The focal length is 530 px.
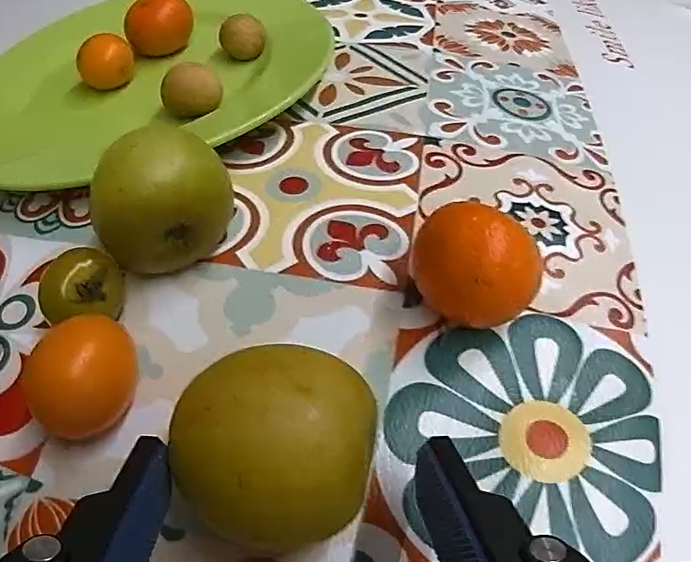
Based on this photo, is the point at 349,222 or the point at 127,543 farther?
the point at 349,222

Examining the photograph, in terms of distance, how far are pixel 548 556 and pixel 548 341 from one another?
10.1 cm

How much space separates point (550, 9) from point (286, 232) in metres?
0.31

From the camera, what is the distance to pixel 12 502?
0.12 m

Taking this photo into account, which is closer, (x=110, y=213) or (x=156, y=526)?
(x=156, y=526)

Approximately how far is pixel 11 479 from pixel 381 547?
0.11 m

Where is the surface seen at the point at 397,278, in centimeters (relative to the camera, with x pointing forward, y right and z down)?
(17.9, 1.8, -0.1)

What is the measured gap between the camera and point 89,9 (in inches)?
11.72

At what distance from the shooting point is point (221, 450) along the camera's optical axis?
0.328 feet

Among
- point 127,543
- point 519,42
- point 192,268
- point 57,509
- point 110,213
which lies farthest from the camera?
point 519,42

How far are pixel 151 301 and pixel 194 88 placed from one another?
0.329 ft

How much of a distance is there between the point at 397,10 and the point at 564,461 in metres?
0.30

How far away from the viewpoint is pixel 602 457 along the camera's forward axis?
0.14m

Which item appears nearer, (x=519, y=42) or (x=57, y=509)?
(x=57, y=509)

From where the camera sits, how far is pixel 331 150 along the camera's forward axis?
0.22m

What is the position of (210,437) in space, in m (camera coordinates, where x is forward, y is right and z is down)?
(0.102, -0.027, 0.032)

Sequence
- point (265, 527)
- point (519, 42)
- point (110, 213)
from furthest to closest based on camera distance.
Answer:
1. point (519, 42)
2. point (110, 213)
3. point (265, 527)

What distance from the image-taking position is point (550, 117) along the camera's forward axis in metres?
0.25

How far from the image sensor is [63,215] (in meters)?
0.20

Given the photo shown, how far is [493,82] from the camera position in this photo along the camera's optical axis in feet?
0.87

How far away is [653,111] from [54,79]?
359 mm

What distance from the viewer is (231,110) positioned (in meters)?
0.21

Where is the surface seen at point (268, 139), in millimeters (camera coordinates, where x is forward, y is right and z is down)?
(226, -33, -63)
